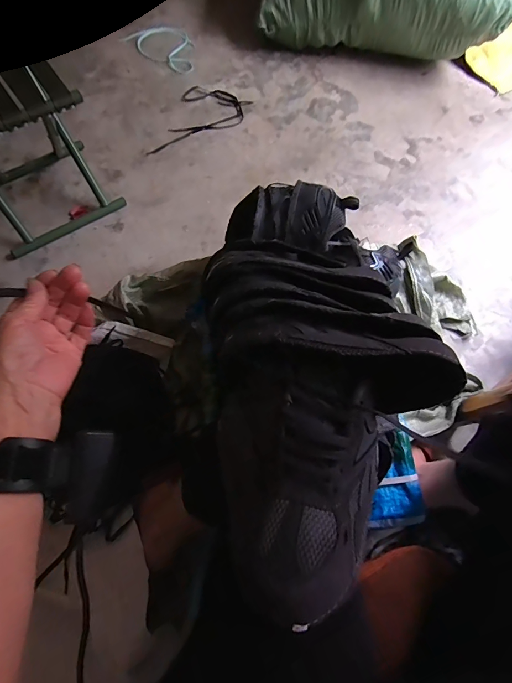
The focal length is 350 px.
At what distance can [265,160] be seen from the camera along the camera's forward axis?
3.407 ft

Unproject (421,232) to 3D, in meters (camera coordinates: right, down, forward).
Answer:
(0.460, -0.302, 0.969)

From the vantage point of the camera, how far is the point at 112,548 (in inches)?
22.74

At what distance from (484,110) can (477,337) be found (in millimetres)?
868

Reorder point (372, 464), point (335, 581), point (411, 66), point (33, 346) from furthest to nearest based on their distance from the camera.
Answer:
point (411, 66) > point (372, 464) > point (33, 346) > point (335, 581)

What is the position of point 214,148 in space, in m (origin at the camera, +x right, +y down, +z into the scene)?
(-0.125, -0.579, 1.046)

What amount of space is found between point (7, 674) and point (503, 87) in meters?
1.79

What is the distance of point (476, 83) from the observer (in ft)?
4.05

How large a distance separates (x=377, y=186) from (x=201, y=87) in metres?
0.66

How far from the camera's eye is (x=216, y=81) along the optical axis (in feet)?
3.76

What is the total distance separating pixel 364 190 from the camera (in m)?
0.99

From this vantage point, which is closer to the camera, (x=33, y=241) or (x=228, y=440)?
(x=228, y=440)

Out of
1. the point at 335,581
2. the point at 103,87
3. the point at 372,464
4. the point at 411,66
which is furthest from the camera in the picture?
the point at 411,66

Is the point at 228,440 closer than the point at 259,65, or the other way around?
the point at 228,440

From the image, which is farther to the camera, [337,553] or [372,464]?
[372,464]

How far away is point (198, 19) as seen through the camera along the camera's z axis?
4.217 ft

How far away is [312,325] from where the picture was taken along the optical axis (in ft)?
1.10

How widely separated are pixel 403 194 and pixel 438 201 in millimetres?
101

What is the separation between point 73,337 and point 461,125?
1.35 metres

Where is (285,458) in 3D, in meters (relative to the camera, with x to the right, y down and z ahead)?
(0.024, 0.099, 0.294)

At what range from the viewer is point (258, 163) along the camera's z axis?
103.4 cm

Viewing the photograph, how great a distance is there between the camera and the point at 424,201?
3.352 feet

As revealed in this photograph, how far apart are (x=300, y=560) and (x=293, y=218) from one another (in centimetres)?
43.7
